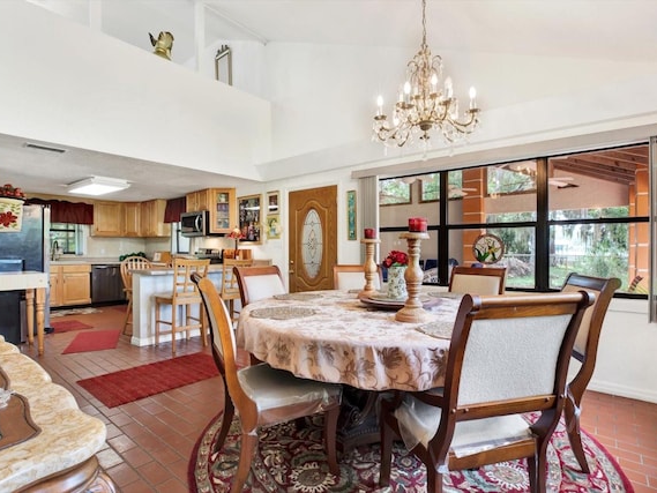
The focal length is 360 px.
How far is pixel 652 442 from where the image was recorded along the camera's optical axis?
2.02 metres

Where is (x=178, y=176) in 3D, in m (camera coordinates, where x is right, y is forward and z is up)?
(-1.98, 4.87, 0.93)

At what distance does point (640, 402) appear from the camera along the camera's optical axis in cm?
260

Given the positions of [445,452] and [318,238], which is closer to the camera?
[445,452]

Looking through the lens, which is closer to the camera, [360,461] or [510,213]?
[360,461]

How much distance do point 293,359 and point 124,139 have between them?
3435 mm

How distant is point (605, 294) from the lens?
1498mm

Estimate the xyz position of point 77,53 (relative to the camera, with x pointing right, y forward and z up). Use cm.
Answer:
(-236, 351, 182)

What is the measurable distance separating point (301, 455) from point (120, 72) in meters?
3.97

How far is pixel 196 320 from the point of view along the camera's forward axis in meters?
4.23

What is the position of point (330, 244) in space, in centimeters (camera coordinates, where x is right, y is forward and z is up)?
(3, 462, 3)

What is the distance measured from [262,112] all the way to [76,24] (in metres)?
2.23

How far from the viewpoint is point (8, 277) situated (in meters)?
3.55

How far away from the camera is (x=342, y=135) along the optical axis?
4.49 m

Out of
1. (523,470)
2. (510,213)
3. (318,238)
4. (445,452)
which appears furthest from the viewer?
(318,238)

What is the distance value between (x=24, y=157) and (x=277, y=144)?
2857mm

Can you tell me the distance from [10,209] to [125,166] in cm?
131

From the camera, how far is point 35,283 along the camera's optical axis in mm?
3692

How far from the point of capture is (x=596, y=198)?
2962 mm

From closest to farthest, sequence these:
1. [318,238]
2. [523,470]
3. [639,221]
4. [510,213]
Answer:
[523,470] < [639,221] < [510,213] < [318,238]

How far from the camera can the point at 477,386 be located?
1.18 m

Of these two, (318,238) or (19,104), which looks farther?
(318,238)

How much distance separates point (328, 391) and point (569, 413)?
3.55 ft
